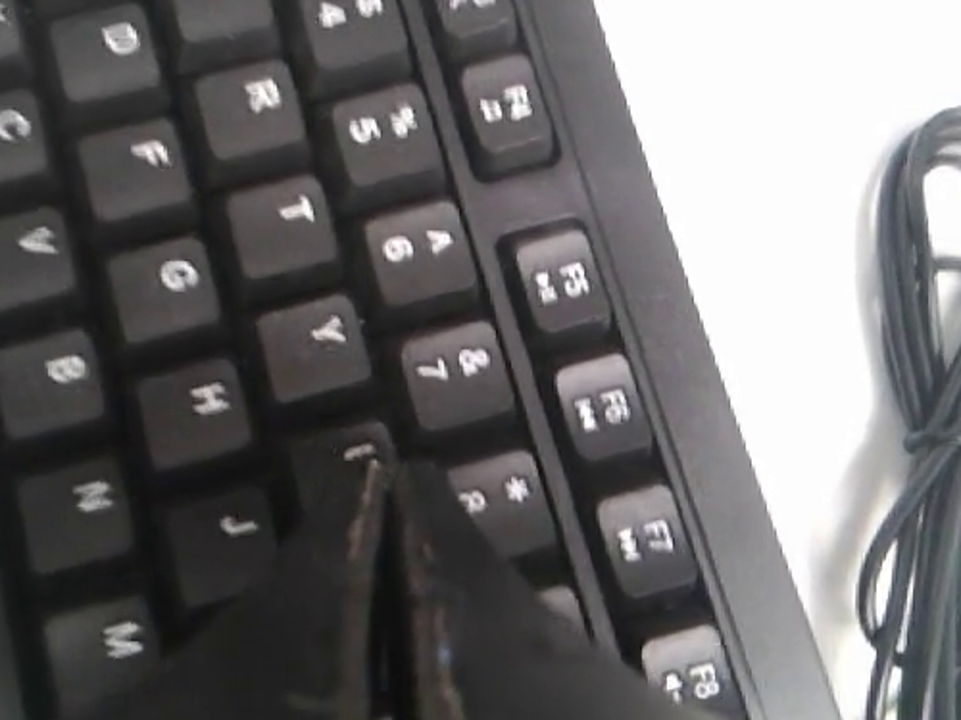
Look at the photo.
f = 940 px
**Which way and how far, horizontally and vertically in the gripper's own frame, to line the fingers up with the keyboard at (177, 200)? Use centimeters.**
Go 3.0 centimeters to the left and 4.0 centimeters up.

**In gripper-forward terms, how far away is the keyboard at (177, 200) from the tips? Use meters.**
Looks like 0.037 meters.

